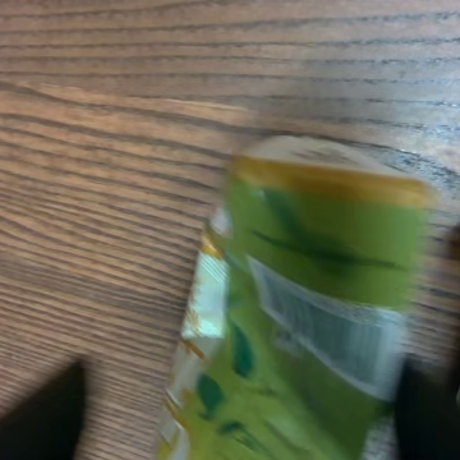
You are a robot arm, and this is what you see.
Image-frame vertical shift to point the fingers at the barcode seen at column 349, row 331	Up.
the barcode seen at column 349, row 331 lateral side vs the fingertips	Right.
